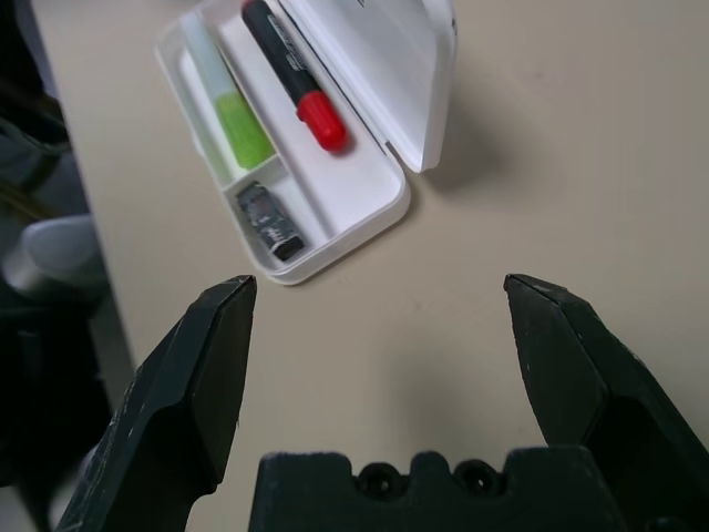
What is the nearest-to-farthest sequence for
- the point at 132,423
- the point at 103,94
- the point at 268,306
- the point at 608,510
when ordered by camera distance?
the point at 608,510
the point at 132,423
the point at 268,306
the point at 103,94

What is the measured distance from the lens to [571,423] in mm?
86

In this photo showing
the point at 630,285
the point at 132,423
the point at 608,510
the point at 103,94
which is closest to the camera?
the point at 608,510

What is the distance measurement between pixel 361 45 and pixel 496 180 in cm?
9.1

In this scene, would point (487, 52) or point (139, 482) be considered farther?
point (487, 52)

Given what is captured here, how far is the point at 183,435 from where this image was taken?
3.21 inches

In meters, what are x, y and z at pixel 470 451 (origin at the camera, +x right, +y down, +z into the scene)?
(0.049, 0.074, 0.173)

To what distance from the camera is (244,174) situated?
9.49 inches

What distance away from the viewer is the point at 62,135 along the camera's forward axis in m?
0.97

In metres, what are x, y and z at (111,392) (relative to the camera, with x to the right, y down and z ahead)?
(-0.226, 0.121, 0.412)

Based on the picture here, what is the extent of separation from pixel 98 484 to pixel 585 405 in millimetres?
85

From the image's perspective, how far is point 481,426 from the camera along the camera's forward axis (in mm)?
175

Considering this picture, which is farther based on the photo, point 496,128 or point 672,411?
point 496,128

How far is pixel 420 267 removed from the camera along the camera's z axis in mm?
203

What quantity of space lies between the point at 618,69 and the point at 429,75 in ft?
0.36

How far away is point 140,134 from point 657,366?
303 mm

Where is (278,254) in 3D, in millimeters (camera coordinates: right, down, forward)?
(-34, -6, 215)

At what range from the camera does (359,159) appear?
222 millimetres

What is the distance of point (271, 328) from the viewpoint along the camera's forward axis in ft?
0.69

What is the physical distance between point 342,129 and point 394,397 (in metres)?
0.13

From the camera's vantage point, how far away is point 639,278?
0.578 ft

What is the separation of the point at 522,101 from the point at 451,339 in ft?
0.41

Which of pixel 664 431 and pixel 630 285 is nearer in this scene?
pixel 664 431
